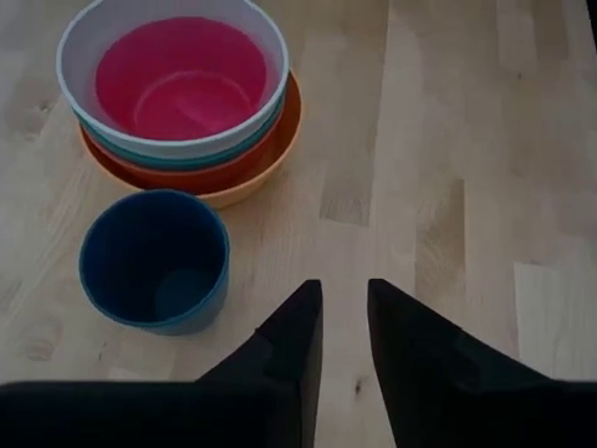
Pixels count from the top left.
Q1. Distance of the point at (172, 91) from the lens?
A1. Looks like 32.7 cm.

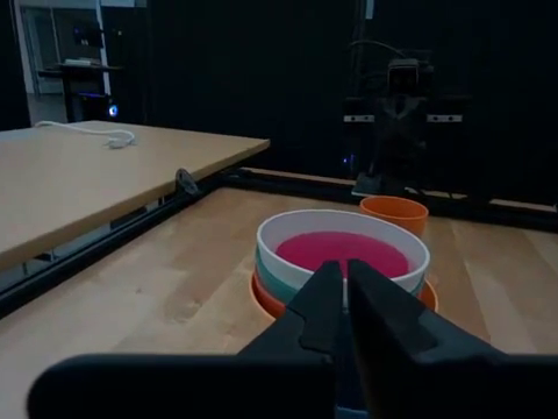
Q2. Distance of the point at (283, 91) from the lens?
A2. Looks like 128.9 cm.

